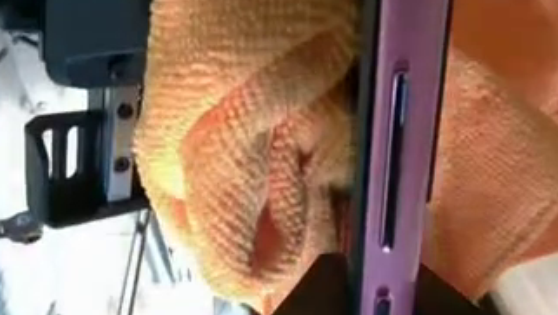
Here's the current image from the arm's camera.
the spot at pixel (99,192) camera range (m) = 0.20
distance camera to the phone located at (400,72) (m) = 0.07
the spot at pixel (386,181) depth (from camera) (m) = 0.07
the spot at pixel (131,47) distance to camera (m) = 0.17
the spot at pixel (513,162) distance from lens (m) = 0.12
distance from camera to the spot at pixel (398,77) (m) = 0.07
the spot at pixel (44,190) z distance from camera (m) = 0.20
